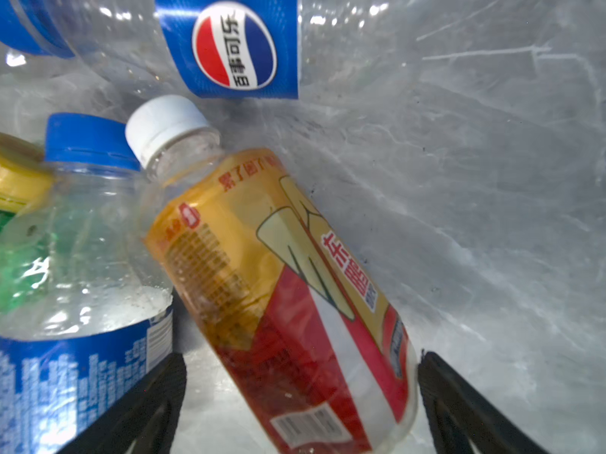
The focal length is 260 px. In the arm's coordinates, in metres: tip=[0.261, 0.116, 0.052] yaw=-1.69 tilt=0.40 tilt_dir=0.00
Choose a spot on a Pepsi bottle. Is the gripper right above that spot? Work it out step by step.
Pepsi bottle: at (270, 57)
Spot straight below the gripper: (298, 365)
Gap right in the picture ≈ -0.008 m
Gap up in the picture ≈ 0.098 m
Picture right, in the arm's axes = (cos(yaw), sin(yaw)) = (cos(-1.69), sin(-1.69)) = (-0.119, -0.993)
Picture up, in the arm's axes = (-sin(yaw), cos(yaw)) = (0.993, -0.119)
Move = gap right * picture right + gap up * picture up = -0.008 * (-0.119, -0.993) + 0.098 * (0.993, -0.119) = (0.098, -0.004) m
Goal = tip + move = (0.261, 0.116) + (0.098, -0.004) = (0.359, 0.112) m
Distance to move = sqrt(0.098^2 + (-0.004)^2) = 0.098 m
Lined up (within 0.02 m)? 0.098 >= 0.02, so no
